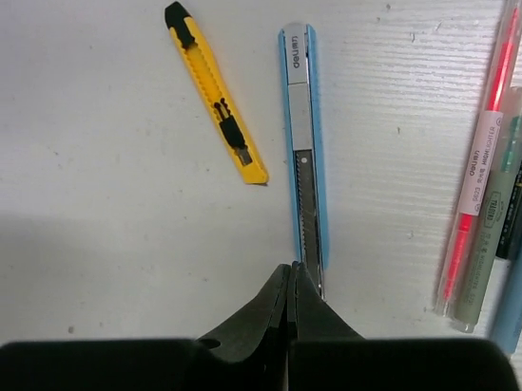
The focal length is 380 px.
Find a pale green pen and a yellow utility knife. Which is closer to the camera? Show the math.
Pale green pen: pixel (520, 102), depth ≈ 17.0 cm
Yellow utility knife: pixel (191, 44), depth ≈ 19.4 cm
Comparison: 17.0 < 19.4
Closer to the camera: pale green pen
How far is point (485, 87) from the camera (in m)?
0.177
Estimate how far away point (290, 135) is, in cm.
19.7
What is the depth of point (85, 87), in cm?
21.8
